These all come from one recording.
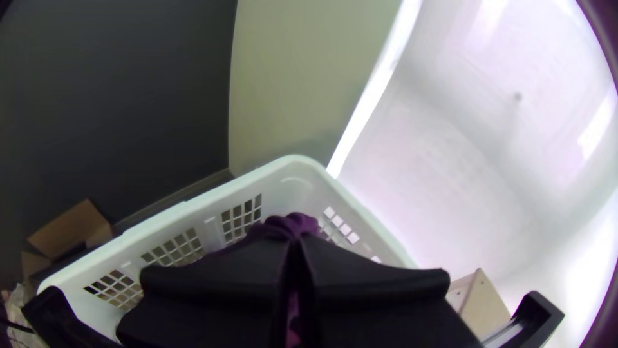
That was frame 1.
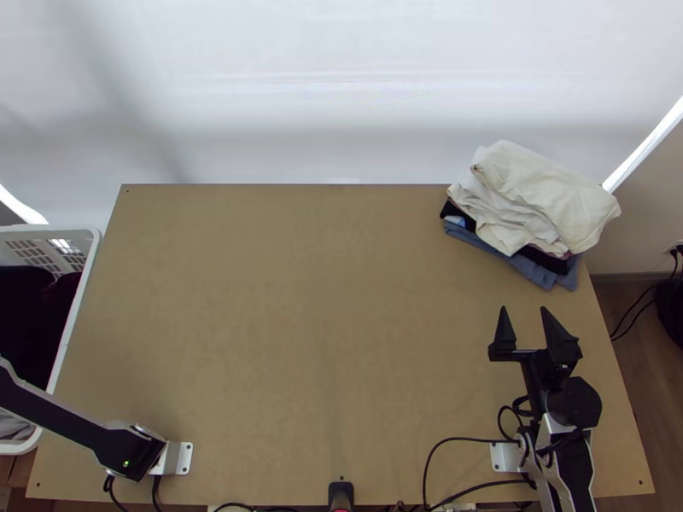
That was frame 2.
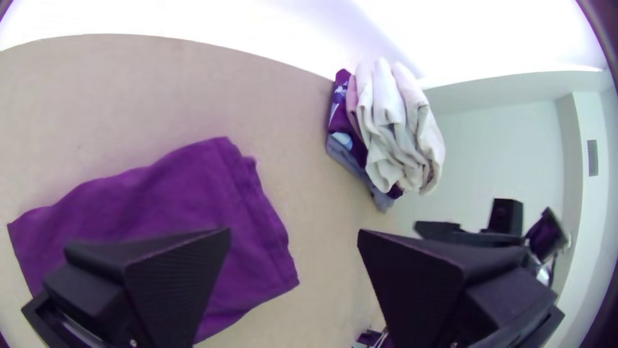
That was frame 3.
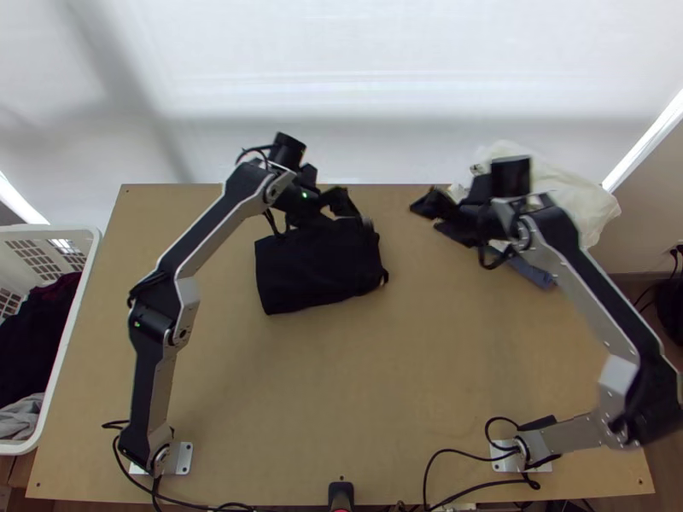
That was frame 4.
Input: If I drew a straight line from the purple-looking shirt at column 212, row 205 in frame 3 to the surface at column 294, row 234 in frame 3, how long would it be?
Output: 6.4 inches
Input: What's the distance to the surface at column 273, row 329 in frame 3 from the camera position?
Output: 11.2 inches
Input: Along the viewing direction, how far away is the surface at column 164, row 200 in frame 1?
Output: 42.4 inches
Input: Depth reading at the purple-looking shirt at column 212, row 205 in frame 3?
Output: 8.0 inches
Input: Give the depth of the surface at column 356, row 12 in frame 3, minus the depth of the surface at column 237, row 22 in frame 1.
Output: -11.3 inches
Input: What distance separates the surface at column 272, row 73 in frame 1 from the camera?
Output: 24.0 inches
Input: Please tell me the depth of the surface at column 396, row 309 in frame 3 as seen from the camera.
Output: 2.8 inches
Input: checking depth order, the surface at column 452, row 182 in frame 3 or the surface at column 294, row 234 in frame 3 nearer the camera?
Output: the surface at column 294, row 234 in frame 3
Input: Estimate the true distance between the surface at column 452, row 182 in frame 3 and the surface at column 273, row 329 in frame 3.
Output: 64.1 inches
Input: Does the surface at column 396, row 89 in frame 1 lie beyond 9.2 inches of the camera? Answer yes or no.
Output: yes
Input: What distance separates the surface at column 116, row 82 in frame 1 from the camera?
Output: 19.2 inches
